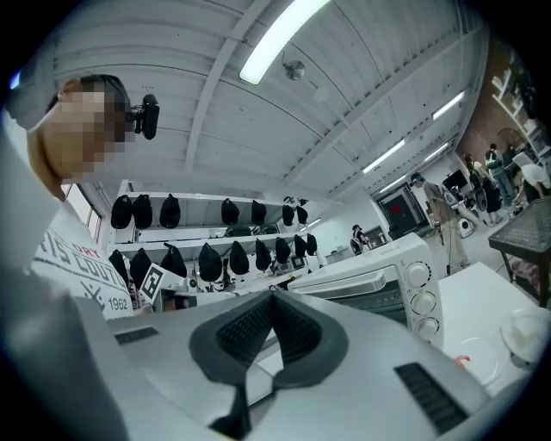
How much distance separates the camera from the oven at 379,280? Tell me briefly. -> Looks like 0.6 feet.
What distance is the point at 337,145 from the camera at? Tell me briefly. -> It's about 7.3 feet away.
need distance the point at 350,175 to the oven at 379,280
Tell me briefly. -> ~13.5 feet
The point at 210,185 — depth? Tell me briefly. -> That's 6.9 feet.
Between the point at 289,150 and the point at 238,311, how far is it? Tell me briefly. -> 8.1 feet
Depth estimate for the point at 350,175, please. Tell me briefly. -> It's about 11.1 feet away.
